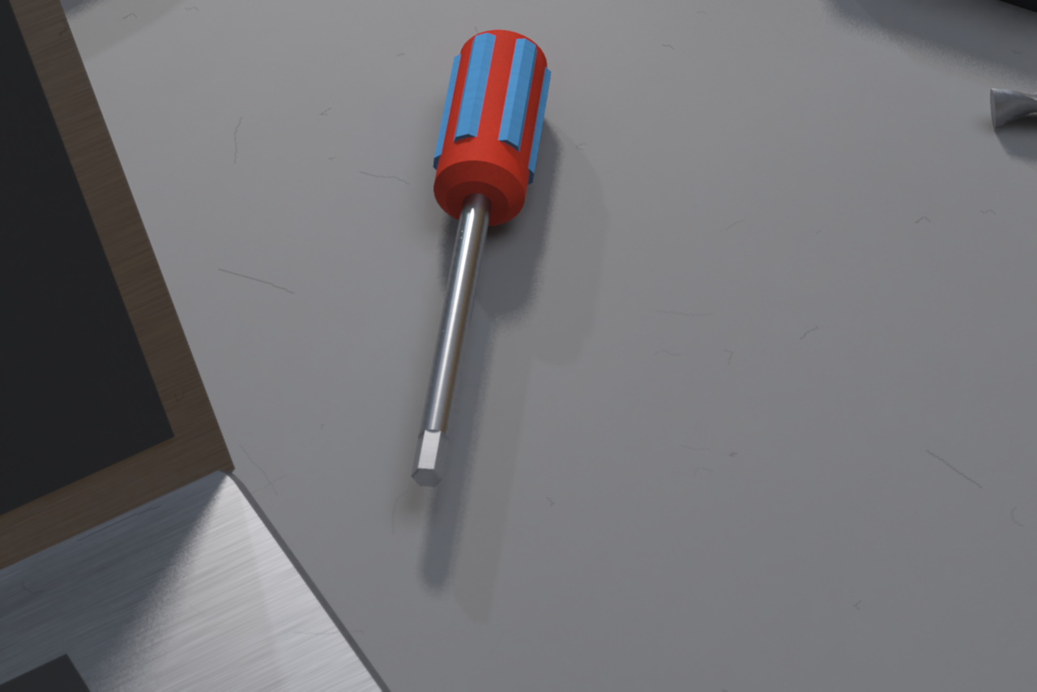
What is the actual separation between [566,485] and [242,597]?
0.071 meters

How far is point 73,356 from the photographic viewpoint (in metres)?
0.609

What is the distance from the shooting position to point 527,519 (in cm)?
62.9

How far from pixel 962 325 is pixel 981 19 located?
0.306 feet

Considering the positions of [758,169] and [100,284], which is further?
[758,169]

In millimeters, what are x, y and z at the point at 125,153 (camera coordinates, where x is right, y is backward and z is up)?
(-85, -703, 42)

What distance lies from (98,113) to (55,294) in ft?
0.114

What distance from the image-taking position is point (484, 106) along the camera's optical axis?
0.680 meters

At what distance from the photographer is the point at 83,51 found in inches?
28.57

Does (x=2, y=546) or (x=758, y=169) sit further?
(x=758, y=169)

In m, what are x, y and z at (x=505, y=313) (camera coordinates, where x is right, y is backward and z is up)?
(-0.003, -0.666, 0.007)

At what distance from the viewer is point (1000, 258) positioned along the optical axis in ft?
2.204

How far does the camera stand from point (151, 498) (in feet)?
2.034

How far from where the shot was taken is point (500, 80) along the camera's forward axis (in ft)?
2.247

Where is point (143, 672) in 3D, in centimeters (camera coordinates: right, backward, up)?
(-6.8, -59.2, -6.0)

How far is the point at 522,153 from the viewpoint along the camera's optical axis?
677 millimetres

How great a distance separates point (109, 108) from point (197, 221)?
4.2cm

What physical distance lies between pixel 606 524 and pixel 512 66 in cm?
11.3

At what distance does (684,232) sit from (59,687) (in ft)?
0.565

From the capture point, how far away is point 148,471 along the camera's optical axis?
0.619 m
